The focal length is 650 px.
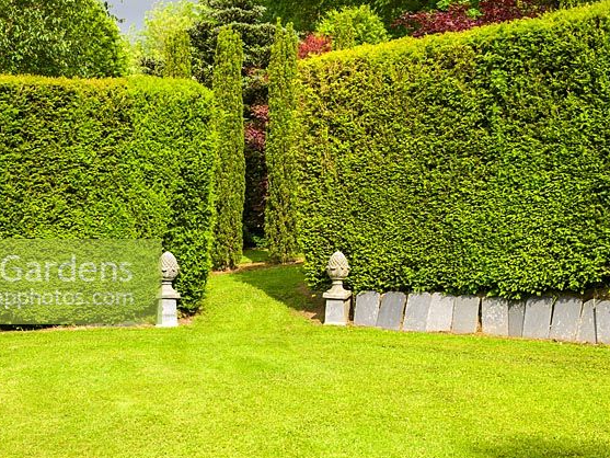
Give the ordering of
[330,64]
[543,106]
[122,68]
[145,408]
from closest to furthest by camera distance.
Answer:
1. [145,408]
2. [543,106]
3. [330,64]
4. [122,68]

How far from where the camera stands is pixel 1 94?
9.14 meters

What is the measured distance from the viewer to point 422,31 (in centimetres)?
1573

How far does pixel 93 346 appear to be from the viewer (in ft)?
26.6

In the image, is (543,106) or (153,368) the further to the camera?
(543,106)

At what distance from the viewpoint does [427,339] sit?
28.1 ft

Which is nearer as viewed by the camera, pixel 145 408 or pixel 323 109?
pixel 145 408

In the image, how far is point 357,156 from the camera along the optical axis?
32.3 ft

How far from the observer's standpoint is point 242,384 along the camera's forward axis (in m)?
6.34

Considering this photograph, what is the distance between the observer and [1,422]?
5433 millimetres

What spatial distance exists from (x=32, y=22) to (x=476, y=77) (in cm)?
1007

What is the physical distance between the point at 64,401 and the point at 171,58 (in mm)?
11047

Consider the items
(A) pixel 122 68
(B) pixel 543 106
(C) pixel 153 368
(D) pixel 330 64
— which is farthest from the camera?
(A) pixel 122 68

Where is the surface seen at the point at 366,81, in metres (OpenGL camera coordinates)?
(0.94, 2.25, -9.77)

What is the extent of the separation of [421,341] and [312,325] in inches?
80.1

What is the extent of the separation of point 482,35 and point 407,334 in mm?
4274

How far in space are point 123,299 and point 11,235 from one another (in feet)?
5.86

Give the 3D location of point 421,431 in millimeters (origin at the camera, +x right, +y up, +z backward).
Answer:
(887, -1541, -4901)

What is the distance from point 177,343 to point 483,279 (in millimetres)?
4169

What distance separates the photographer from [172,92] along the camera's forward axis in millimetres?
9765

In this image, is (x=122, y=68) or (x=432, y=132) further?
(x=122, y=68)

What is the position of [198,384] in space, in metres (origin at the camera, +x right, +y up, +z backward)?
(-1.03, -1.51, -6.38)

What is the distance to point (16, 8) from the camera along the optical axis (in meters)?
14.5
